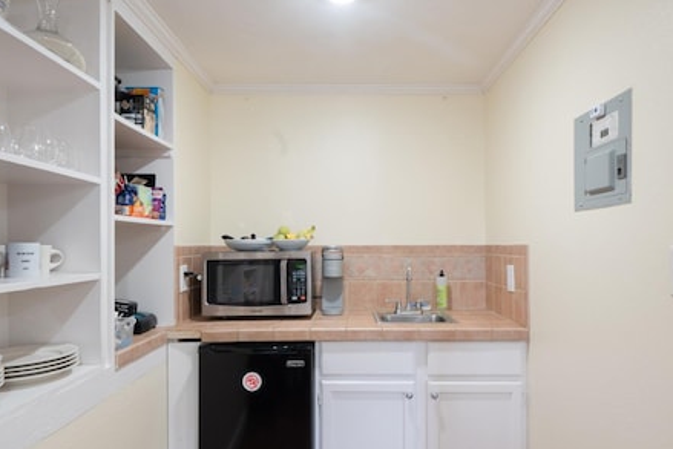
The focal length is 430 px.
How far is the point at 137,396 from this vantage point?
66.4 inches

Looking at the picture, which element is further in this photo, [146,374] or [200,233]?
[200,233]

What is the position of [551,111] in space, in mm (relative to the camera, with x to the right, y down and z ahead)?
(847, -443, 1672)

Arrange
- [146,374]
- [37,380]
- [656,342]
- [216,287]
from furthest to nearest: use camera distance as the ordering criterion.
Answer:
1. [216,287]
2. [146,374]
3. [37,380]
4. [656,342]

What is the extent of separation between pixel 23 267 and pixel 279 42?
4.57ft

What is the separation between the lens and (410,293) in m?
2.51

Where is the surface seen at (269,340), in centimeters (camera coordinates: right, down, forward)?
(-30, 53, 192)

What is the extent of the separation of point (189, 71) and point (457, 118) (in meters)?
1.53

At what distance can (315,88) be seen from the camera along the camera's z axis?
8.41 ft

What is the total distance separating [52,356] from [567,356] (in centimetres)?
171

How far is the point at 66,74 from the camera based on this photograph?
1.36 metres

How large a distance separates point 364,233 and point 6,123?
1.72 metres

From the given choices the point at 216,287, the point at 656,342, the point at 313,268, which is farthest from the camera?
the point at 313,268

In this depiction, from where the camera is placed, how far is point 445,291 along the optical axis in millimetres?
2449

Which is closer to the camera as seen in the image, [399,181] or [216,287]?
[216,287]

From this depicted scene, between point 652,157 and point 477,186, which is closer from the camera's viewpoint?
point 652,157

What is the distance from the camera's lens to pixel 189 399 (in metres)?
1.94

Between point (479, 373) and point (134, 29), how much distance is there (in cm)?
203

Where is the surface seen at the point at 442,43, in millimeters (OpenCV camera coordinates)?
(499, -839, 2018)

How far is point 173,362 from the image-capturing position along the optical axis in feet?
6.39

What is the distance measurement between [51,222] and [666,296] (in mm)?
1836

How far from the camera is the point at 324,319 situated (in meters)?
2.21

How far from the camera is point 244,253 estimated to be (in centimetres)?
216
